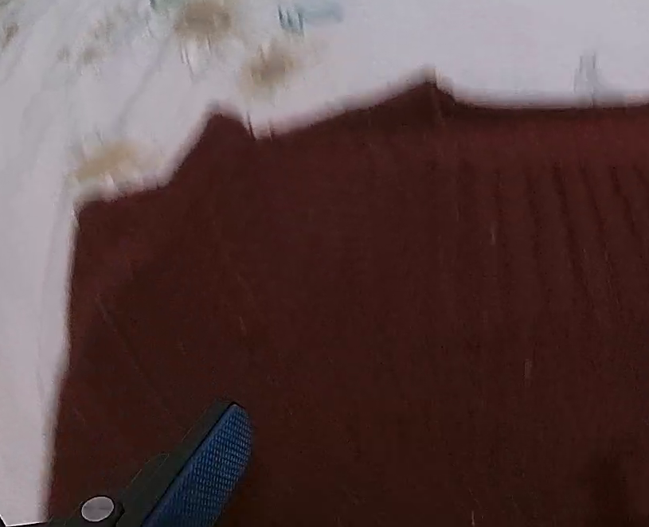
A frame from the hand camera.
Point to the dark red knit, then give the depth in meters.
column 490, row 345, 0.156 m
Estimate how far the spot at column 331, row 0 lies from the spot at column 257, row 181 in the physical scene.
0.203 m
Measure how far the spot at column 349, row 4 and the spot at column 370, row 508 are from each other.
0.322 m
